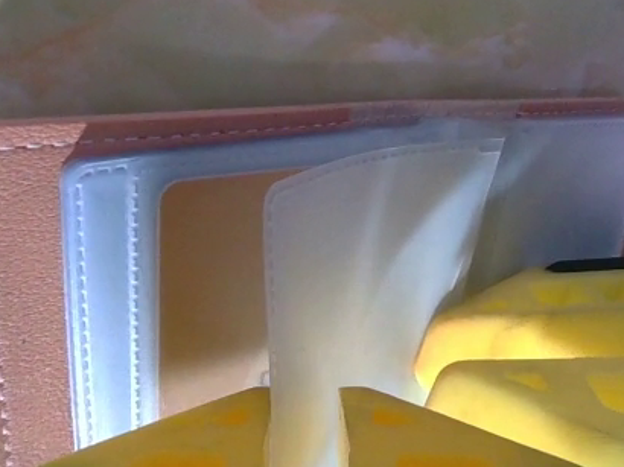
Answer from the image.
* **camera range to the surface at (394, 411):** 82 mm
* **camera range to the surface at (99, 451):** 71 mm
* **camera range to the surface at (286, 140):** 94 mm
